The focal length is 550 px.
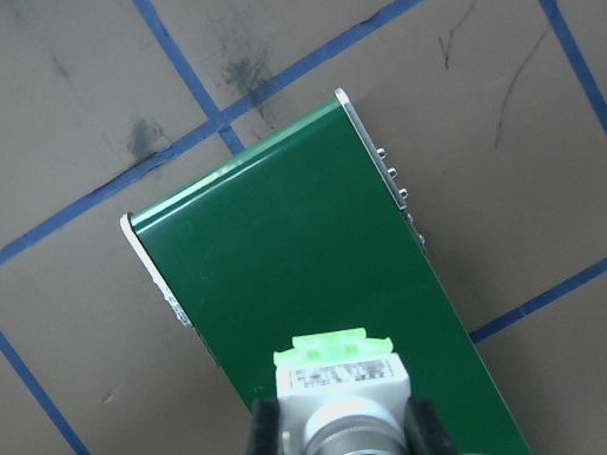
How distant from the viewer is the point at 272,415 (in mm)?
145

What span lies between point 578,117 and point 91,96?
1.154 ft

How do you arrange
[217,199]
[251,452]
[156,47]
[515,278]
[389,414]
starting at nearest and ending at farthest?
[251,452] → [389,414] → [217,199] → [156,47] → [515,278]

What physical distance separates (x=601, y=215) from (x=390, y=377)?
1.073 ft

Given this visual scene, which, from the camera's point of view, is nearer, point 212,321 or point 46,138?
point 212,321

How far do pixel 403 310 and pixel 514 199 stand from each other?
0.133 meters

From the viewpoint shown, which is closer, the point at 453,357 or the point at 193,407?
the point at 453,357

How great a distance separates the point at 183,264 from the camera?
1.112 ft

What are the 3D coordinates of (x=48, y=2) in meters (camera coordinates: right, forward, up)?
(-0.179, 0.384, 0.158)

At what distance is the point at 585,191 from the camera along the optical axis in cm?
40.2

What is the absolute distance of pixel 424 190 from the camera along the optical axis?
403 millimetres

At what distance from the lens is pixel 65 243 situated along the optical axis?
1.349 feet

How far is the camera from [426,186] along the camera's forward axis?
0.403m

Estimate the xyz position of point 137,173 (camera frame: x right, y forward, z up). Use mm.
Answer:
(-123, 403, 40)

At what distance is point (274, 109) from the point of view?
15.53 inches

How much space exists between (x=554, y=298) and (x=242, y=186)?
10.11 inches

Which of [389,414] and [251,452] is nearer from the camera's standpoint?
[251,452]

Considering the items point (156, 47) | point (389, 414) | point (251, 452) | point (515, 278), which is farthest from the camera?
point (515, 278)

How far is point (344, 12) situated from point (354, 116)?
0.338 ft

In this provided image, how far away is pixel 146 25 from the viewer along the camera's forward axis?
0.386 m

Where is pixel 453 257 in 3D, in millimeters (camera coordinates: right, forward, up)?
(113, 411, -23)

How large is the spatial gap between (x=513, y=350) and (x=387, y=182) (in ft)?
0.626

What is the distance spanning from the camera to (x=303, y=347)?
0.572 ft
